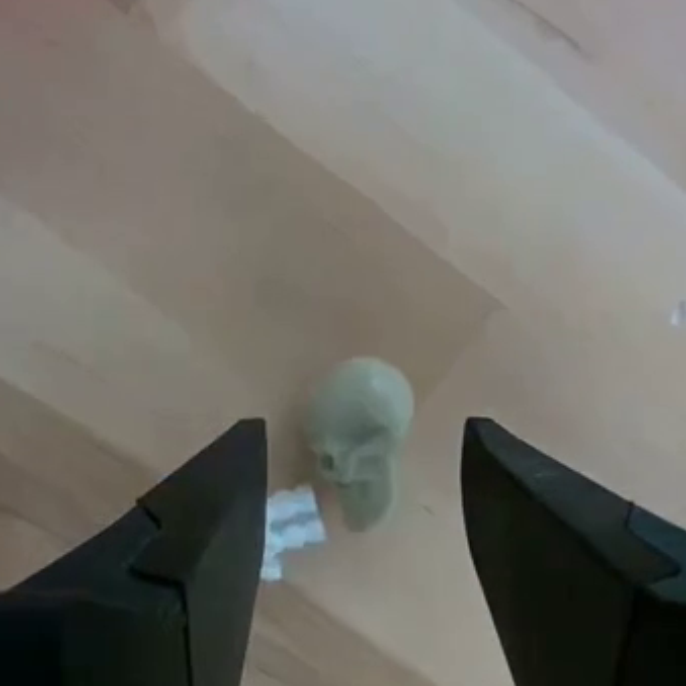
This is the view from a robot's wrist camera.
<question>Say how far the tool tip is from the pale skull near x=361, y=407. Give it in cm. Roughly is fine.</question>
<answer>3 cm.</answer>
